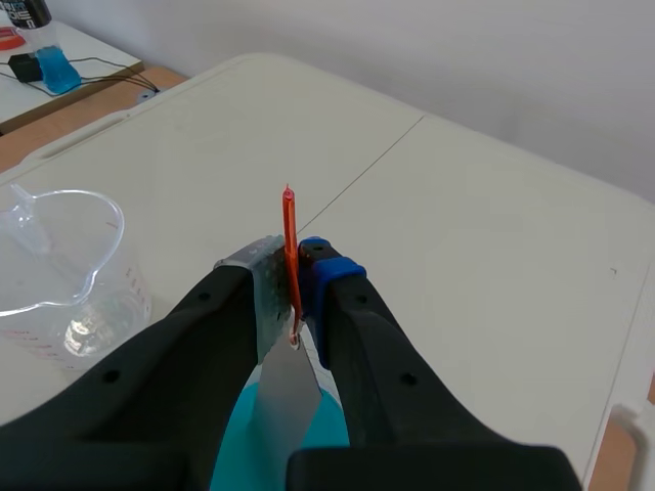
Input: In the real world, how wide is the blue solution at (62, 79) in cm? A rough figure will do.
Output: around 6 cm
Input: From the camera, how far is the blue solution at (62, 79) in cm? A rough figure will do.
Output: around 84 cm
